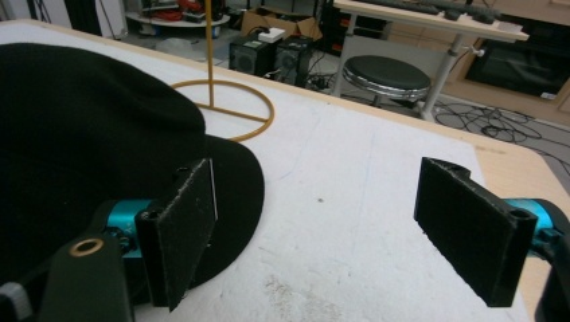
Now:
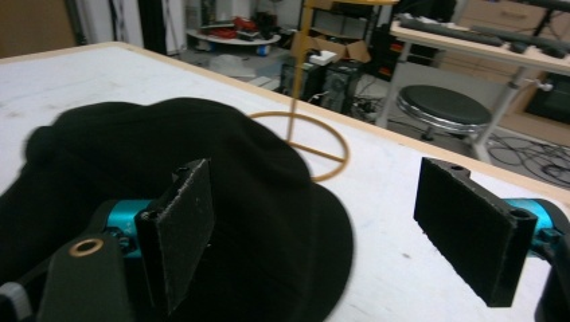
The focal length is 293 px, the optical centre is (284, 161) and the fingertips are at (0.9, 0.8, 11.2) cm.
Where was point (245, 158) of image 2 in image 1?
[103, 98]
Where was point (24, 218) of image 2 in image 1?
out of view
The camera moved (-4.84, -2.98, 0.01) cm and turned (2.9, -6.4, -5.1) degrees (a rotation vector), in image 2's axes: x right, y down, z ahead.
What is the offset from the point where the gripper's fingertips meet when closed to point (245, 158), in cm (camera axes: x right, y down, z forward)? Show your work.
In image 1: (103, 98)
Lens distortion: small
Corrected for the turn = (103, 98) rotated by (-2.9, 6.4, 5.1) degrees = (152, 103)
Shift in x = 152 - 245 = -93 px
Pixels from centre = 152 - 284 = -132 px
Depth = (focal length * move right - pixels from centre * move ahead) / shift = (293 * (-4.84) - (-132) * 0.01) / (-93) = (-1418.12 - (-1.32)) / (-93) = -1416.8 / (-93) = 15.2 cm
Right of the camera = (x - centre x) * depth / focal length = (245 - 284) * 15.2 / 293 = -2.0 cm
Down from the camera = (y - centre y) * depth / focal length = (158 - 161) * 15.2 / 293 = -0.2 cm
From the fingertips = (right, down, depth) - fingertips = (-2.0, -0.2, 15.2) - (0.9, 0.8, 11.2) = (-2.9, -1.0, 4.0) cm
Is that point where the fingertips would close? no
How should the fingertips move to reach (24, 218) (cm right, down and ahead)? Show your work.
In image 1: out of view, so can't triangulate
Estimated depth ~ 13.0 cm
Right of the camera = (x - centre x) * depth / focal length = (24 - 284) * 13.0 / 293 = -11.5 cm
Down from the camera = (y - centre y) * depth / focal length = (218 - 161) * 13.0 / 293 = 2.5 cm
From the fingertips = (right, down, depth) - fingertips = (-11.5, 2.5, 13.0) - (0.9, 0.8, 11.2) = (-12.4, 1.7, 1.8) cm
Is that point where the fingertips would close? no
